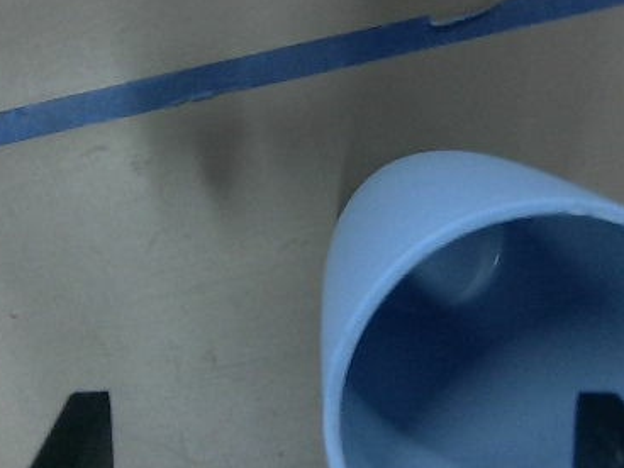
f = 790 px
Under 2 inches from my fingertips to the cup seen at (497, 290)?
No.
